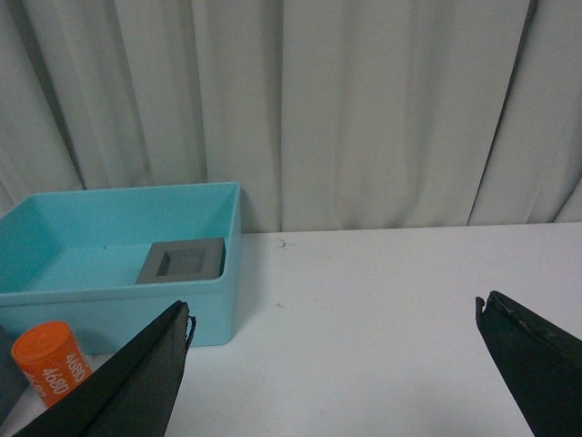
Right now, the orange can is 31.6 cm from the gripper tips.
